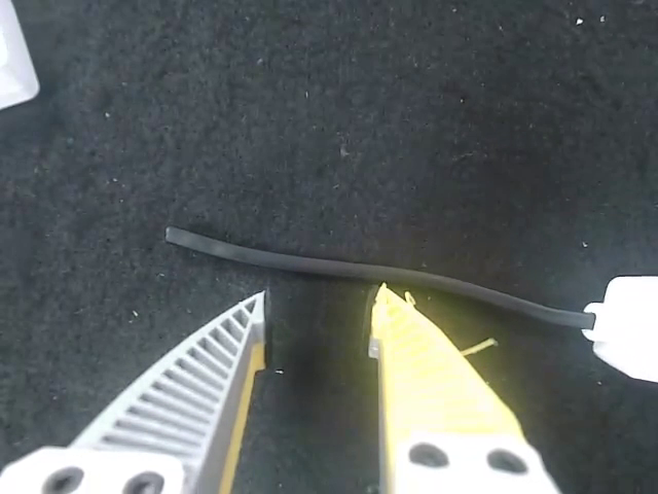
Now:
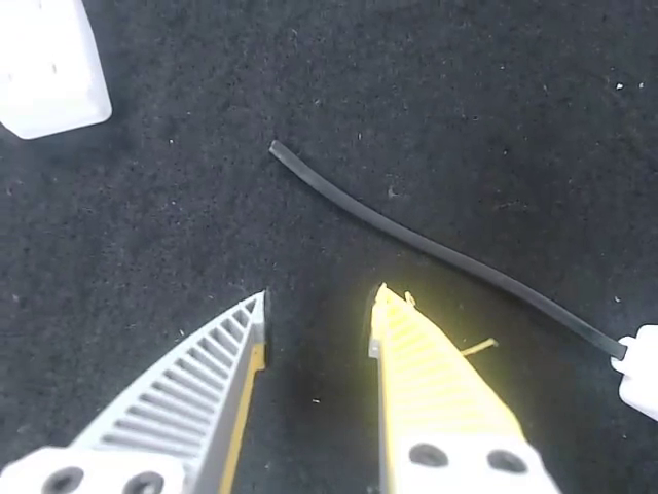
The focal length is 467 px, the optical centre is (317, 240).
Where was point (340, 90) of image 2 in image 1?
[283, 46]
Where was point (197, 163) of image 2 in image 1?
[136, 135]
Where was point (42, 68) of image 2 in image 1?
out of view
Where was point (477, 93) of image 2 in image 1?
[429, 39]
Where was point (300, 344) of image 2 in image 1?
hidden
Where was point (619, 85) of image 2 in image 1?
[579, 21]
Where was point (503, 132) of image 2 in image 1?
[458, 79]
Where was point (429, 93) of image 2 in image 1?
[378, 43]
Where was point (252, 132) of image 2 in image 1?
[192, 98]
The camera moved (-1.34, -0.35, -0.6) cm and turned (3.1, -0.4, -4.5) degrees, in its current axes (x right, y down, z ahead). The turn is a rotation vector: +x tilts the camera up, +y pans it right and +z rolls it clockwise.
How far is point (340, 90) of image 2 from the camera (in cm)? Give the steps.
In image 1: (283, 46)
Lens distortion: small
Without the rotation = (283, 46) rotated by (-3.1, 0.4, 4.5) degrees = (301, 73)
Disparity in x = 301 - 340 = -39 px
Pixels from centre = 301 - 317 = -16 px
Depth = (focal length × move right - pixels from centre × move ahead) / disparity = (467 × (-1.34) - (-16) × (-0.6)) / (-39) = (-625.78 - 9.6) / (-39) = -635.38 / (-39) = 16.3 cm
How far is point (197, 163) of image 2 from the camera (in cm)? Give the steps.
In image 1: (136, 135)
Lens distortion: small
Without the rotation = (136, 135) rotated by (-3.1, 0.4, 4.5) degrees = (149, 148)
Disparity in x = 149 - 197 = -48 px
Pixels from centre = 149 - 317 = -168 px
Depth = (focal length × move right - pixels from centre × move ahead) / disparity = (467 × (-1.34) - (-168) × (-0.6)) / (-48) = (-625.78 - 100.8) / (-48) = -726.58 / (-48) = 15.1 cm
